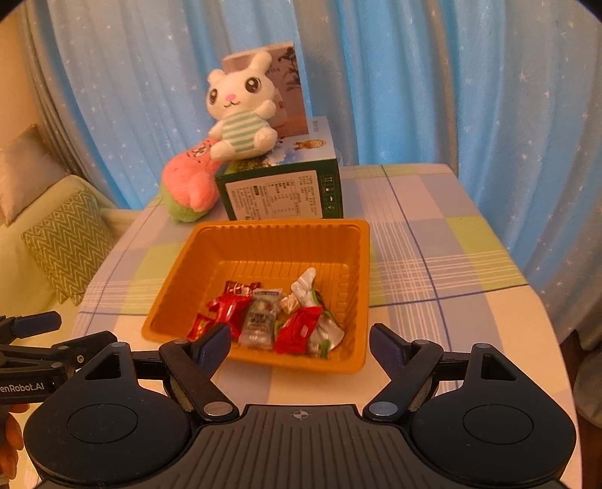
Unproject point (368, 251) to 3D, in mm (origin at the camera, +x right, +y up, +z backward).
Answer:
(84, 11, -341)

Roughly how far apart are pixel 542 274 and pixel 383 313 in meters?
0.912

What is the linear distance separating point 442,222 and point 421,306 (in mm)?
189

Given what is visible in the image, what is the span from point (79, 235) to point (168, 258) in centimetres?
83.3

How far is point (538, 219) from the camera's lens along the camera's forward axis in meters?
0.633

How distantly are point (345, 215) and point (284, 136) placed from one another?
0.196 meters

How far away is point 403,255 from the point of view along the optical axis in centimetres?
41.4

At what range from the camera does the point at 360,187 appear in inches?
22.56

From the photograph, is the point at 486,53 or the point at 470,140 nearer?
the point at 486,53

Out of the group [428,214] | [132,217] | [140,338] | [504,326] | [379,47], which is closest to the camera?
[504,326]

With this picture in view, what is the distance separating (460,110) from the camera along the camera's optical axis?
52.5 centimetres

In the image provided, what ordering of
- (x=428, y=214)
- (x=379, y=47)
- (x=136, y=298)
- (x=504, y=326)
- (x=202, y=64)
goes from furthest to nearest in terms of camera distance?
(x=202, y=64) → (x=379, y=47) → (x=428, y=214) → (x=136, y=298) → (x=504, y=326)

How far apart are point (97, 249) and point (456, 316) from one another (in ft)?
4.317

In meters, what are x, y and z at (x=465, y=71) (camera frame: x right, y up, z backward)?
(0.378, 0.432, -0.455)

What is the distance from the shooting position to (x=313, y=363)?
10.13 inches

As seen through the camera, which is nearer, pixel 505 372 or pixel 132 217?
pixel 505 372

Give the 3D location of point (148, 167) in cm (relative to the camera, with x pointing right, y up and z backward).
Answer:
(-65.7, 39.7, -104.5)

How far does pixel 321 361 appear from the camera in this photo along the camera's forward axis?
0.846ft

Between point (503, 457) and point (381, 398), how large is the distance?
3.4 centimetres

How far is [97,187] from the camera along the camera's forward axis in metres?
1.156

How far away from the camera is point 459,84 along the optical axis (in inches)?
18.92

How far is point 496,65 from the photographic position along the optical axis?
1.376 ft

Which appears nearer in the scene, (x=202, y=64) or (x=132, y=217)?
(x=202, y=64)
